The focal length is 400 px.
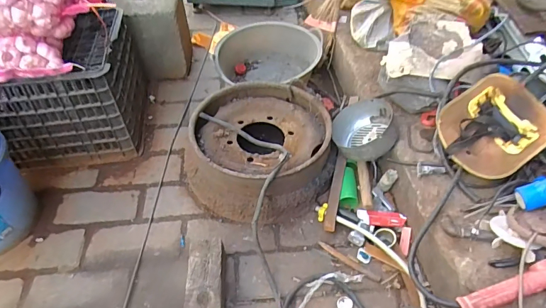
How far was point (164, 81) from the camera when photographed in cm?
157.8

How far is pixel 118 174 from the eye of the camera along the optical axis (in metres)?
1.218

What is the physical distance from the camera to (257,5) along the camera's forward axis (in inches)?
78.88

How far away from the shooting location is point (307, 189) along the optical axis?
1.069 meters

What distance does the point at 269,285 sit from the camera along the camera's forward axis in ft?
3.127

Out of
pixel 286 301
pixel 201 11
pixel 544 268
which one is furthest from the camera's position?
pixel 201 11

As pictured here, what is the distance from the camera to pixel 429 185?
0.977 metres

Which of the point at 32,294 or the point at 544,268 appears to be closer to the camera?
the point at 544,268

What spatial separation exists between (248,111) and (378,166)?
0.432 m

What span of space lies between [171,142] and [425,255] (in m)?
0.842

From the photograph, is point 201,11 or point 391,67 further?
point 201,11

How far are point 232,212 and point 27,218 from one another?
0.555m

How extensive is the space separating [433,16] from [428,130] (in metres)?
0.386

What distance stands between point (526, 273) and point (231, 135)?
784 millimetres

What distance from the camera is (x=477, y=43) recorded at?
113.9 cm

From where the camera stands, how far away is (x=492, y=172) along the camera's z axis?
91.1cm

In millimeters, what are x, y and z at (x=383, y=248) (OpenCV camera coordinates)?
(277, 238, 999)

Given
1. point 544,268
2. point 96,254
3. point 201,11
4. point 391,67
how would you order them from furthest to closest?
point 201,11 → point 391,67 → point 96,254 → point 544,268

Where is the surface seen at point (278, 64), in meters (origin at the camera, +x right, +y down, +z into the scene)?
(0.022, -0.366, 1.639)

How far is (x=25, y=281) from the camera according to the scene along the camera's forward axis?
3.200 feet

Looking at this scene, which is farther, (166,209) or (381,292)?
(166,209)

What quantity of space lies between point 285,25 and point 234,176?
2.734 feet

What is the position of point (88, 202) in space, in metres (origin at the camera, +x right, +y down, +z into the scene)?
(-0.527, 0.139, 1.137)
